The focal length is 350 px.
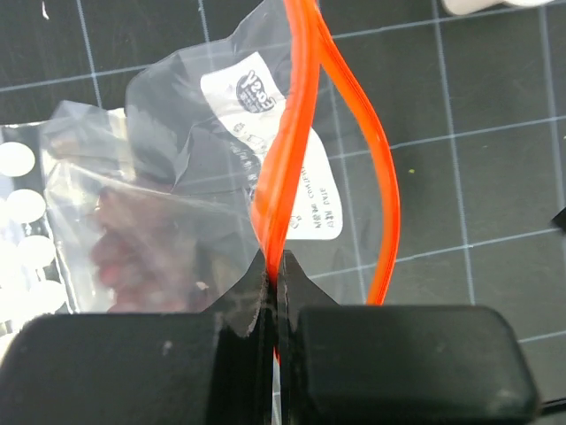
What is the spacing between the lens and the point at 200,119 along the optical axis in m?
0.315

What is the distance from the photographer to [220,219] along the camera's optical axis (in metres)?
0.323

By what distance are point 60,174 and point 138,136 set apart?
77mm

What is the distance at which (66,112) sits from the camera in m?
0.305

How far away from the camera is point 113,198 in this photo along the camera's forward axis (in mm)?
321

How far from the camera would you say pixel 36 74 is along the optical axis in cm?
30.1

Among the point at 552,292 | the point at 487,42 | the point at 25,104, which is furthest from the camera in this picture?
the point at 552,292

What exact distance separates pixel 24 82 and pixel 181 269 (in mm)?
214

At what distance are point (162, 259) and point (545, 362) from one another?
0.402 metres

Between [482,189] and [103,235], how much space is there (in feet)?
1.206

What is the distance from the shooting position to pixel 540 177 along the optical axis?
1.113 feet

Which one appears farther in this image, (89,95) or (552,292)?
(552,292)

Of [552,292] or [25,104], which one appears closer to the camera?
[25,104]

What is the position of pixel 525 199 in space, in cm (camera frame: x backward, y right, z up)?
(-34.0, 23.9, 1.4)

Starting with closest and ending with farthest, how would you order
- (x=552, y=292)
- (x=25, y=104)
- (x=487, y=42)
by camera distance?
1. (x=25, y=104)
2. (x=487, y=42)
3. (x=552, y=292)

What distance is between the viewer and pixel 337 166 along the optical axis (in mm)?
325

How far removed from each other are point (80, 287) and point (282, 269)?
284 mm

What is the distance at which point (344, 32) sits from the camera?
12.44 inches

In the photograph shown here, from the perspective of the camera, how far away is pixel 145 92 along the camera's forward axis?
310 millimetres

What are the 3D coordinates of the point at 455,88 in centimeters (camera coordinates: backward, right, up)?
(-32.7, 16.3, 11.9)

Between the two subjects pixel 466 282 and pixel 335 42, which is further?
pixel 466 282

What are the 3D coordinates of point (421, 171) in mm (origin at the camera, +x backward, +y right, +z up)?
(-331, 131, 41)

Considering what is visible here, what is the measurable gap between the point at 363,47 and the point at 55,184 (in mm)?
307
